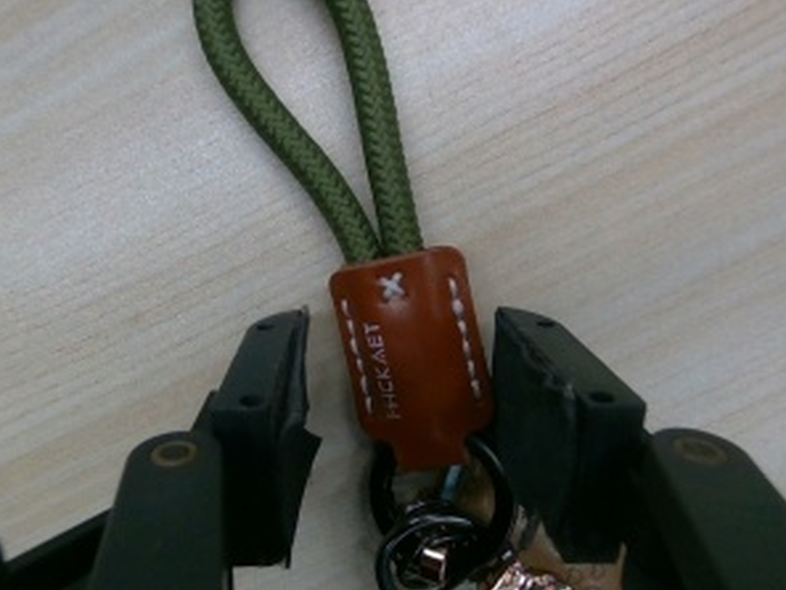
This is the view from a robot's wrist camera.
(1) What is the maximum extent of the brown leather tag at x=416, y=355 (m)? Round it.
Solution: It's about 0.03 m long.
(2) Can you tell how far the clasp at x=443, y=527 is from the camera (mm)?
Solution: Approximately 93 mm.
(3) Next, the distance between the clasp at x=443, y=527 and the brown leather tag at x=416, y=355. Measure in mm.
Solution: Around 28 mm.
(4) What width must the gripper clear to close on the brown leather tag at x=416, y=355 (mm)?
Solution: It measures about 24 mm.
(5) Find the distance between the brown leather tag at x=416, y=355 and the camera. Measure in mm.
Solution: Depth: 98 mm.
